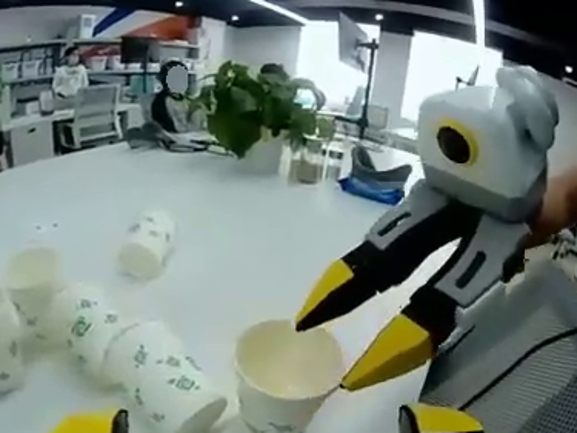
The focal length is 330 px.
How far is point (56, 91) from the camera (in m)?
3.068
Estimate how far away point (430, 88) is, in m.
4.356
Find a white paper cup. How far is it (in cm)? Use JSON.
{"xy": [150, 242], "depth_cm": 38.4}
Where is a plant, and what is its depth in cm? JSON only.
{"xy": [248, 108], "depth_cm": 72.3}
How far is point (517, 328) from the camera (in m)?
0.238
